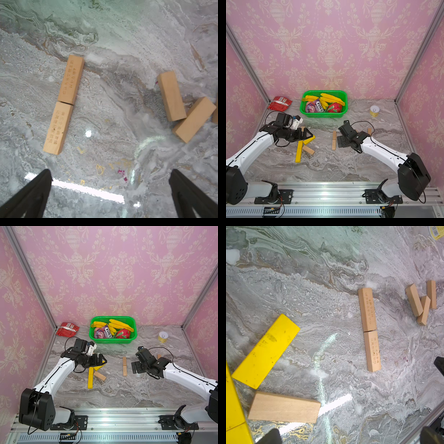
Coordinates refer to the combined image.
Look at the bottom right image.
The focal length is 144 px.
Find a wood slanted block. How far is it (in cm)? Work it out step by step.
Location: (285, 407)
Edge pixels: (251, 405), (317, 415)
Apparent size = √((317 - 251)² + (415 - 405)²) = 67 px
Physical size ≈ 8.8 cm
Distance = focal length × physical size / apparent size = 144 × 8.8 / 67 = 18.9 cm
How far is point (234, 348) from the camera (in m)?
0.171
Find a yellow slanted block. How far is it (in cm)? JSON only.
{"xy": [266, 352], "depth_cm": 17.8}
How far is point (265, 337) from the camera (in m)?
0.177
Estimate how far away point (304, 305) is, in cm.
21.9
